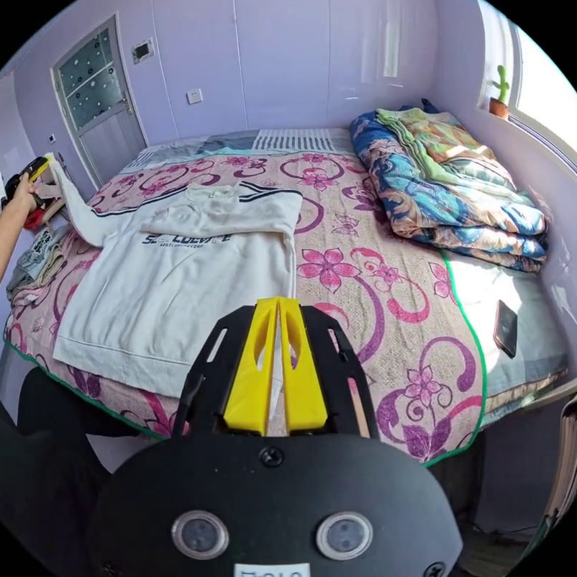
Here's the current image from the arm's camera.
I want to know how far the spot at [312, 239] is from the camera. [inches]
18.1 inches
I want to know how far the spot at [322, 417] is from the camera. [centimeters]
5.8 centimeters
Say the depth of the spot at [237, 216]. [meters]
0.469 meters
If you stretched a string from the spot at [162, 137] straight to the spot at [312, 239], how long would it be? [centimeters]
153.1 centimeters
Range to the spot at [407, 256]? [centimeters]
42.8 centimeters
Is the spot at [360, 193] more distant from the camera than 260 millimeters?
yes
